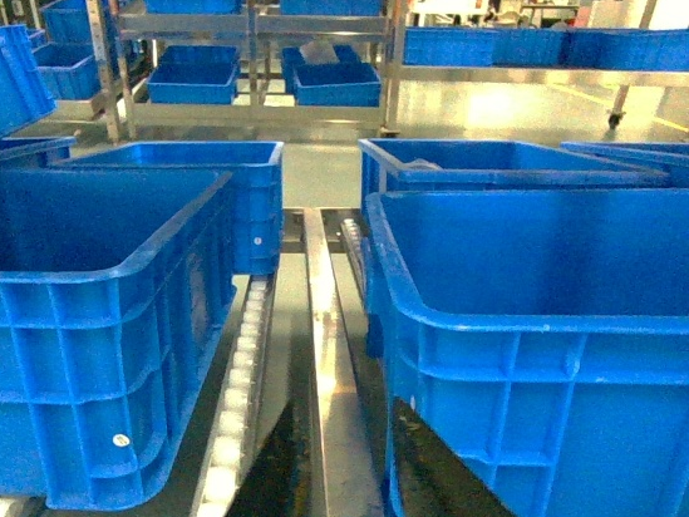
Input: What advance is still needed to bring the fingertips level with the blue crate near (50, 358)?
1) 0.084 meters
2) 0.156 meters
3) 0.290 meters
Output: 2
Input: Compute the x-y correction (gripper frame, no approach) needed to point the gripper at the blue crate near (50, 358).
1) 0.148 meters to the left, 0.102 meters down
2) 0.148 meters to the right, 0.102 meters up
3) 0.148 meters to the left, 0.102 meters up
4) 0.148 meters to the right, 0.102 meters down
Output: 1
